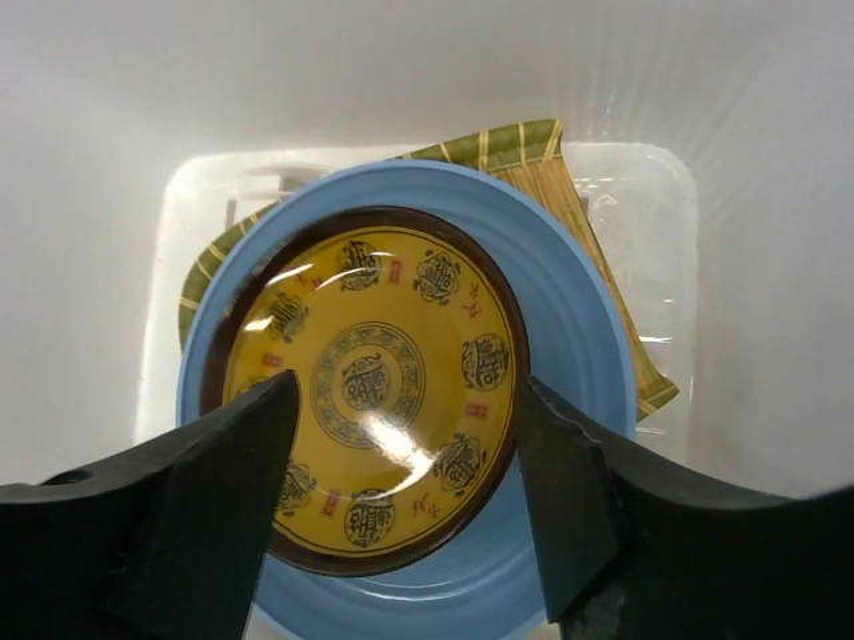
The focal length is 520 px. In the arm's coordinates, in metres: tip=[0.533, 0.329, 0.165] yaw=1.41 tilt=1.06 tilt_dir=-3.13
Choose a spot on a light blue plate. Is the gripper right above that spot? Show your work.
Light blue plate: pixel (473, 590)
Where the gripper would land: (453, 390)
Gap right in the picture ≈ 0.006 m
Gap up in the picture ≈ -0.074 m
Picture right, in the arm's axes = (cos(yaw), sin(yaw)) = (cos(1.41), sin(1.41)) = (0.160, 0.987)
Picture up, in the arm's axes = (-sin(yaw), cos(yaw)) = (-0.987, 0.160)
Move = gap right × picture right + gap up × picture up = 0.006 × (0.160, 0.987) + (-0.074) × (-0.987, 0.160) = (0.074, -0.006) m
New position = tip + move = (0.533, 0.329) + (0.074, -0.006) = (0.607, 0.323) m
Length of the move = √(0.074² + (-0.006)²) = 0.074 m
Lined up (within 0.02 m)? 0.074 ≥ 0.02, so no
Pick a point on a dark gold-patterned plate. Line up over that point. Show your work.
Dark gold-patterned plate: pixel (392, 316)
Where the gripper would land: (453, 390)
Gap right in the picture ≈ -0.026 m
Gap up in the picture ≈ 0.030 m
Picture right, in the arm's axes = (cos(yaw), sin(yaw)) = (cos(1.41), sin(1.41)) = (0.160, 0.987)
Picture up, in the arm's axes = (-sin(yaw), cos(yaw)) = (-0.987, 0.160)
Move = gap right × picture right + gap up × picture up = -0.026 × (0.160, 0.987) + 0.030 × (-0.987, 0.160) = (-0.034, -0.021) m
New position = tip + move = (0.533, 0.329) + (-0.034, -0.021) = (0.499, 0.308) m
Length of the move = √((-0.034)² + (-0.021)²) = 0.040 m
Already lined up (within 0.02 m)? 0.040 ≥ 0.02, so no
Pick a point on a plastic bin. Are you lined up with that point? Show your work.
Plastic bin: pixel (707, 112)
Where the gripper would land: (453, 390)
Gap right in the picture ≈ 0.097 m
Gap up in the picture ≈ 0.103 m
Picture right, in the arm's axes = (cos(yaw), sin(yaw)) = (cos(1.41), sin(1.41)) = (0.160, 0.987)
Picture up, in the arm's axes = (-sin(yaw), cos(yaw)) = (-0.987, 0.160)
Move = gap right × picture right + gap up × picture up = 0.097 × (0.160, 0.987) + 0.103 × (-0.987, 0.160) = (-0.086, 0.112) m
New position = tip + move = (0.533, 0.329) + (-0.086, 0.112) = (0.447, 0.441) m
Length of the move = √((-0.086)² + 0.112²) = 0.141 m
Lined up (within 0.02 m)? 0.141 ≥ 0.02, so no
